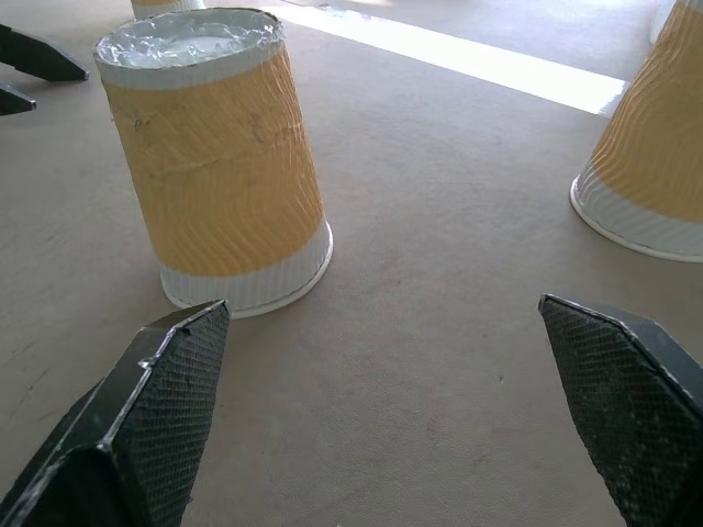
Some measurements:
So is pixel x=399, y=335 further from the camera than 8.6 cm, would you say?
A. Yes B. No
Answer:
A
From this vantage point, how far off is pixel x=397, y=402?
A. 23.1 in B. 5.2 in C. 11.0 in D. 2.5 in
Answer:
B
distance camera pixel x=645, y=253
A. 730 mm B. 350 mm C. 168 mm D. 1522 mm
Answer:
C
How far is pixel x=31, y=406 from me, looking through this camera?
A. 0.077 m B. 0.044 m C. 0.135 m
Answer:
C
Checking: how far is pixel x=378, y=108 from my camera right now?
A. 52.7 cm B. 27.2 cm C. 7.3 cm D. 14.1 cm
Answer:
B
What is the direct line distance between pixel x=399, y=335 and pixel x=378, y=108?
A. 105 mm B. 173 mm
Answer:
B
